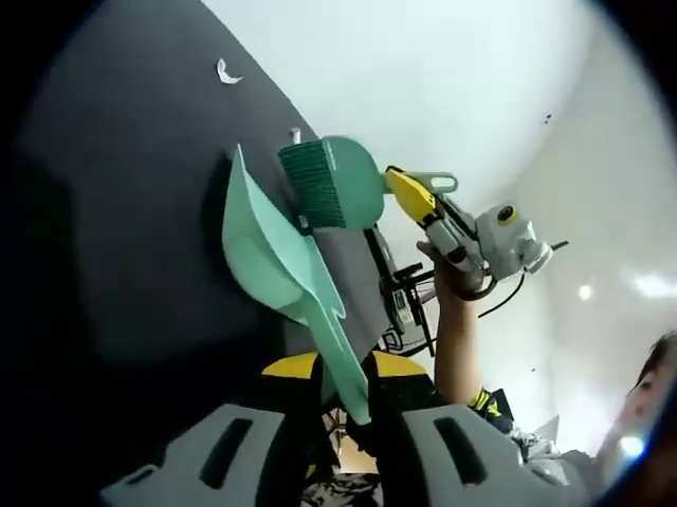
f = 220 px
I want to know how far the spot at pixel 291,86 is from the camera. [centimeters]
51 centimeters

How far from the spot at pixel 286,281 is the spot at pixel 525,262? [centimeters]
23 centimeters

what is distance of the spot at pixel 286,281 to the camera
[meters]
0.11 meters

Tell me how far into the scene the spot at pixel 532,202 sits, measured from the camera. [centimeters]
178 centimeters

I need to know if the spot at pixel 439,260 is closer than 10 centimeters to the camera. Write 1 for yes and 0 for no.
0

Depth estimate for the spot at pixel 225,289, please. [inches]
5 inches

